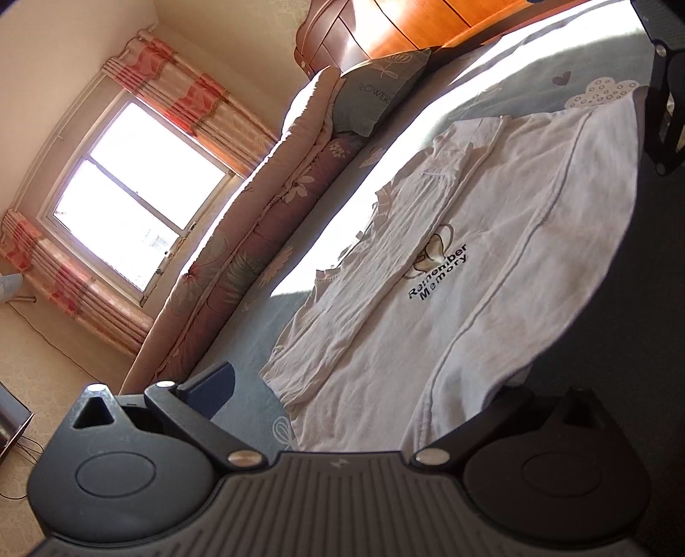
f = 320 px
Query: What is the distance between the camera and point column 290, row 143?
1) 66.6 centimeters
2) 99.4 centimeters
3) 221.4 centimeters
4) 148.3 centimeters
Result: 2) 99.4 centimeters
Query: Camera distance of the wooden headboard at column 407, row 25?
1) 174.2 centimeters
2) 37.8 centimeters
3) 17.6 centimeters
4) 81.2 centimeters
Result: 4) 81.2 centimeters
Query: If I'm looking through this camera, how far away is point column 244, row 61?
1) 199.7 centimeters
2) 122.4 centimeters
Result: 1) 199.7 centimeters
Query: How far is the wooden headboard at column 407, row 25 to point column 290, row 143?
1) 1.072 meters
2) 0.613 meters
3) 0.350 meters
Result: 2) 0.613 meters
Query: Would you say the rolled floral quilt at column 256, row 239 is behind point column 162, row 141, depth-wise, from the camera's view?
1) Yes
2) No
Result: 2) No
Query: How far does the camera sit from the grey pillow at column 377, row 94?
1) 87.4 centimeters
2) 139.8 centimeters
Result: 1) 87.4 centimeters
